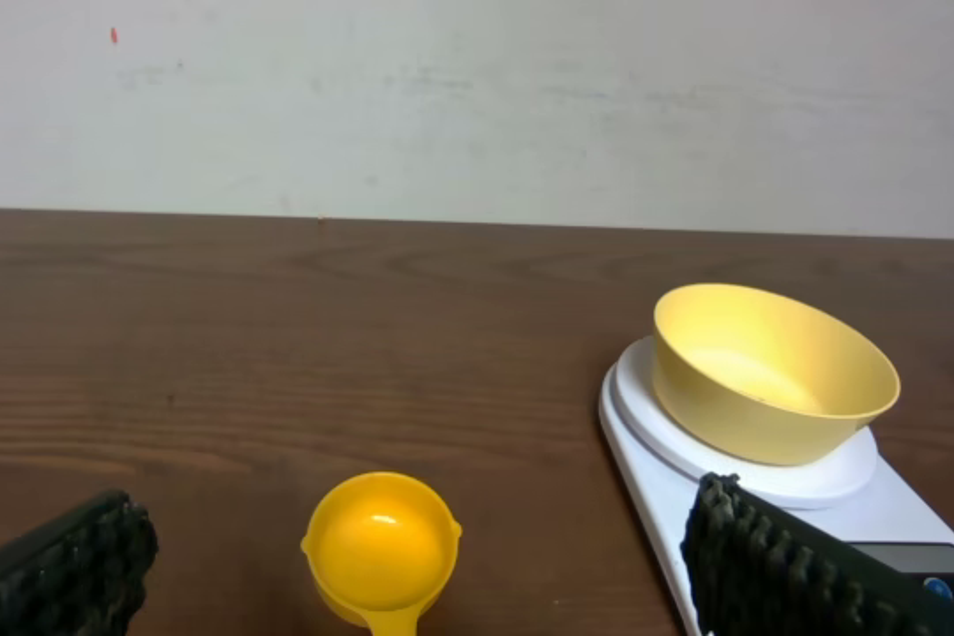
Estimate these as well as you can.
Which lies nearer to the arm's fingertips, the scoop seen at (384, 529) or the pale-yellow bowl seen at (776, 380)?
The scoop
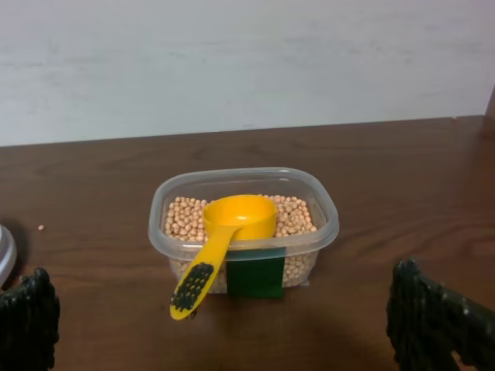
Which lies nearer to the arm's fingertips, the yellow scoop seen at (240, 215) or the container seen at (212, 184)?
The yellow scoop
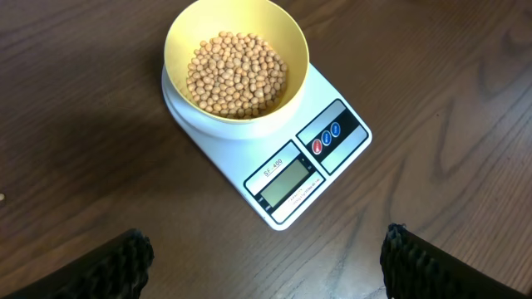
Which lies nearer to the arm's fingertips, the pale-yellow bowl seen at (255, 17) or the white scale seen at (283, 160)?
The white scale
